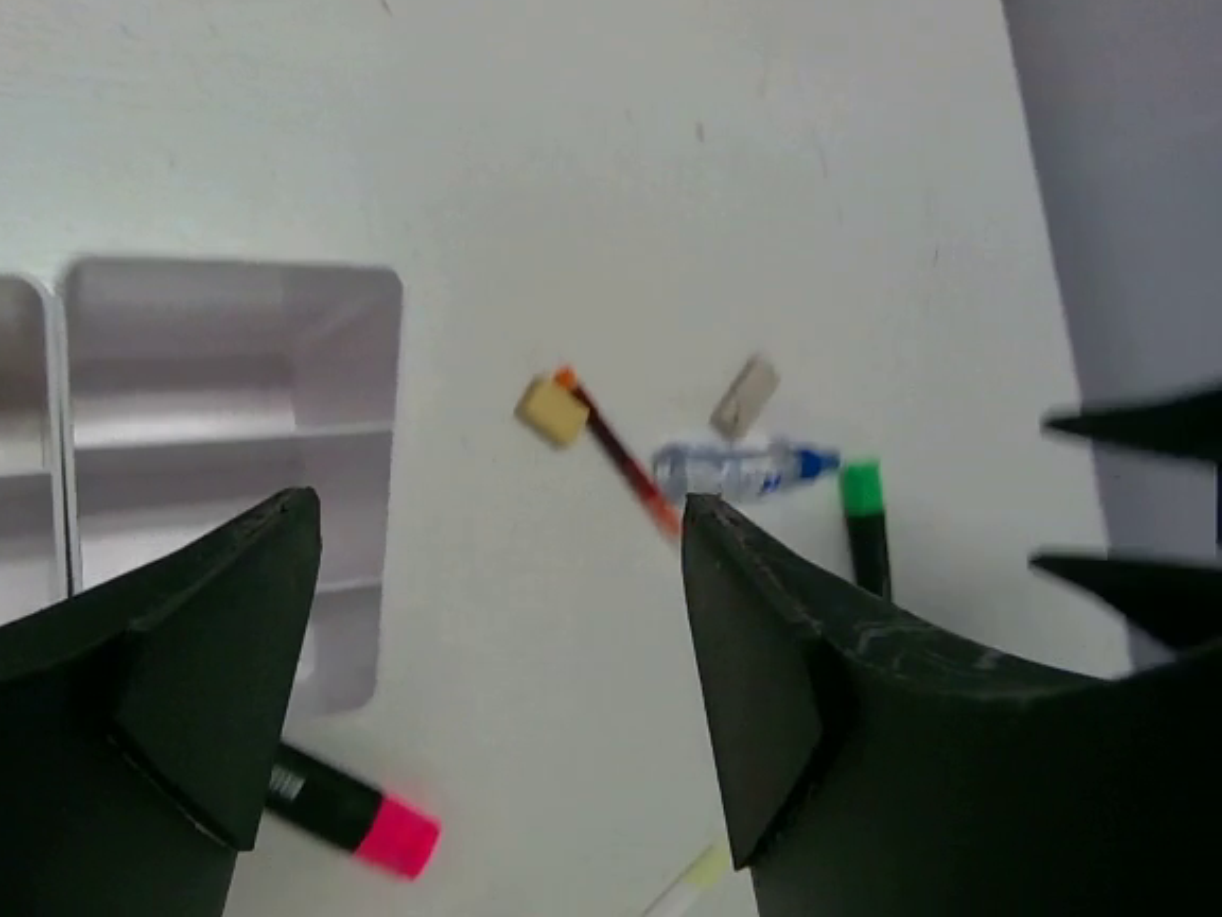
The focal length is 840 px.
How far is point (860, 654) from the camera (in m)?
0.076
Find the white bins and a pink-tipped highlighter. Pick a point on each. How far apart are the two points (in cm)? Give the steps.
White bins: at (225, 429), depth ≈ 35.1 cm
Pink-tipped highlighter: at (346, 814), depth ≈ 34.2 cm
Gap in the image plane ≈ 16.7 cm
Depth gap = 35.1 − 34.2 = 0.9 cm
Distance = √(gap in the image plane² + depth gap²) = √(16.7² + 0.9²) = 16.7 cm
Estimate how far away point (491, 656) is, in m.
0.400
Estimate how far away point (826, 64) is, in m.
0.588
